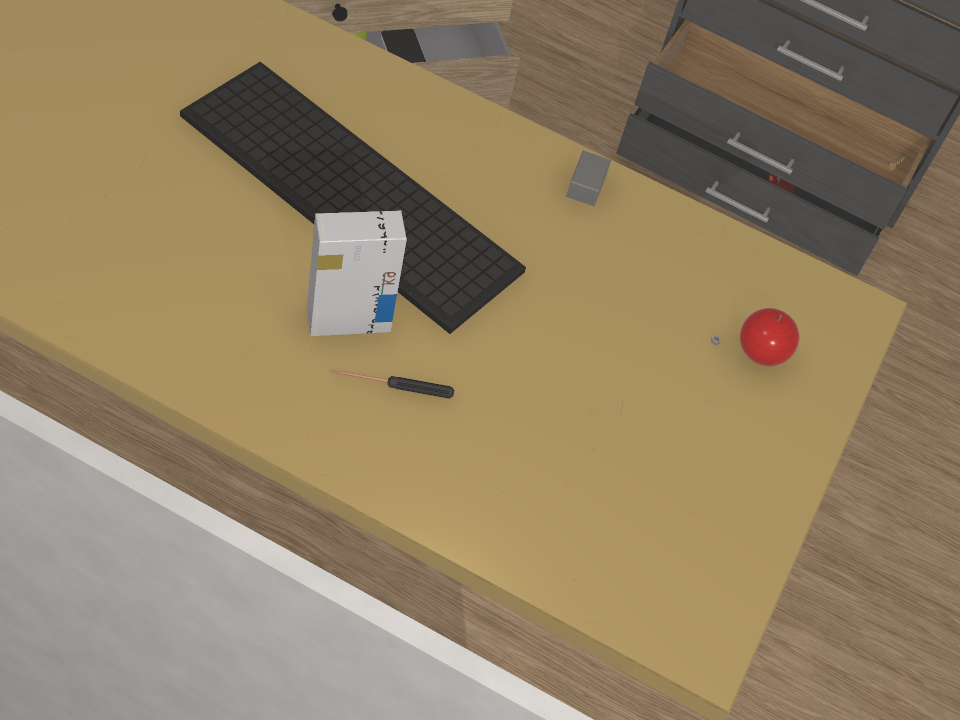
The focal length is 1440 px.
Estimate, in the real 3D scene, the distance from the keyboard at 353,181 to the block at 588,178. Report lengths in feet. 0.9 feet
Estimate the camera's range to the spot at pixel 877,666. Report lengths in feet. 7.9 feet
Does the screwdriver at 409,385 fall at a range of less than 2.2 feet from the camera? Yes or no? no
